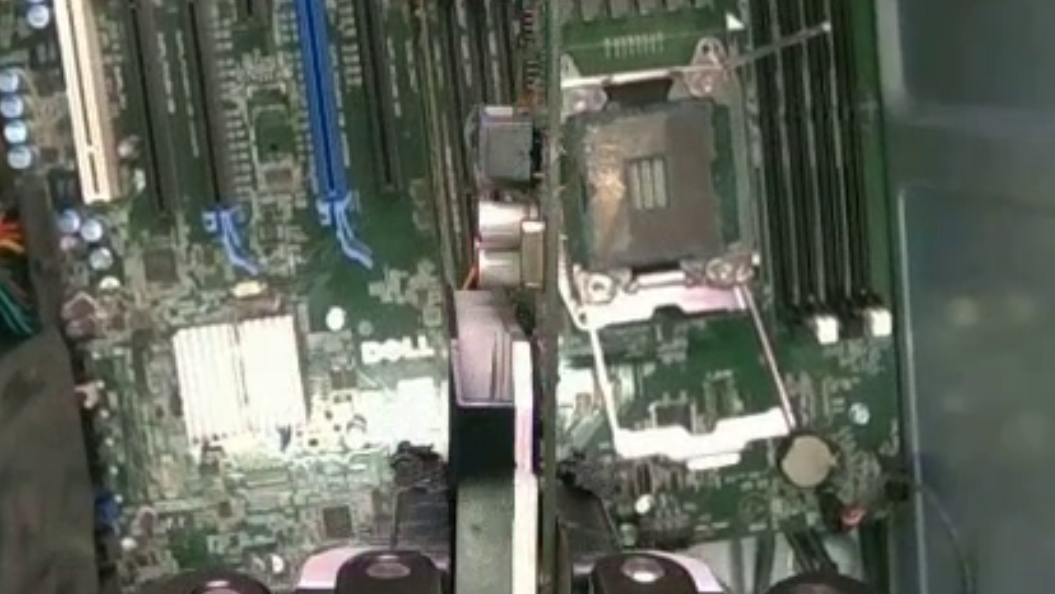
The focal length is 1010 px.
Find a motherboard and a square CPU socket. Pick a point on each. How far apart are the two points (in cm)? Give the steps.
Motherboard: at (251, 54), depth ≈ 36.3 cm
Square CPU socket: at (651, 205), depth ≈ 37.4 cm
Offset across the image ≈ 15.6 cm
Depth offset = 37.4 − 36.3 = 1.1 cm
Distance = √(offset across the image² + depth offset²) = √(15.6² + 1.1²) = 15.6 cm
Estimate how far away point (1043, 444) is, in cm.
29.1
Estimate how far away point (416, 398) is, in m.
0.38
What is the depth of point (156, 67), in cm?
36.1
